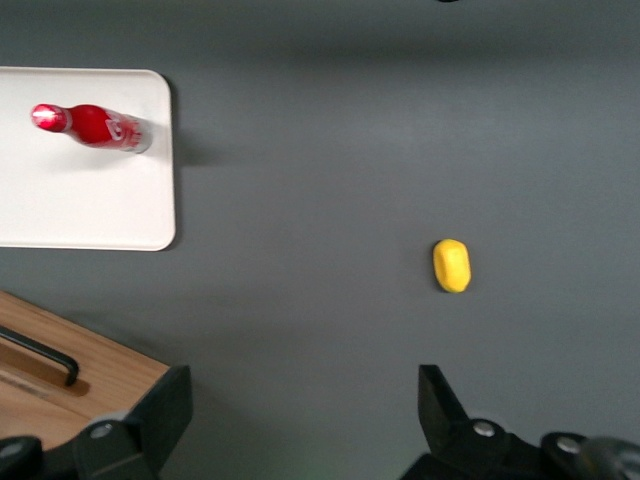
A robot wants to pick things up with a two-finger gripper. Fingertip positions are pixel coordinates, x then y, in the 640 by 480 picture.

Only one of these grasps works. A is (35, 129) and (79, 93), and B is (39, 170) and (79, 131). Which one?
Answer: A

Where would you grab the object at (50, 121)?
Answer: [[71, 145], [77, 100]]

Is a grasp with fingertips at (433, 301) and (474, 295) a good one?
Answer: No

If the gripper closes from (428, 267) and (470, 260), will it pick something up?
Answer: Yes

